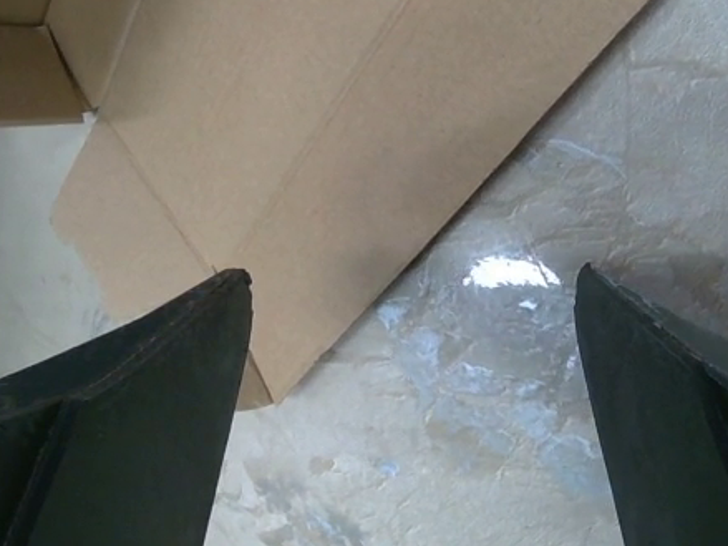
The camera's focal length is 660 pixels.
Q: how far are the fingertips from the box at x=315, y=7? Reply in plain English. Right now, the box at x=315, y=7 is 3.5 inches from the gripper tips.
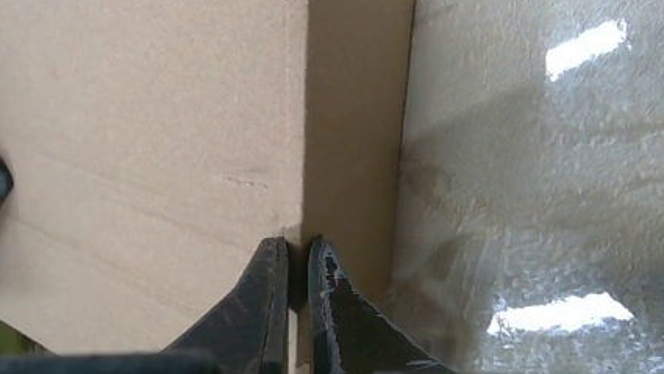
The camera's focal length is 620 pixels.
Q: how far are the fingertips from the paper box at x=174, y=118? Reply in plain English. Right now, the paper box at x=174, y=118 is 1.8 inches from the gripper tips.
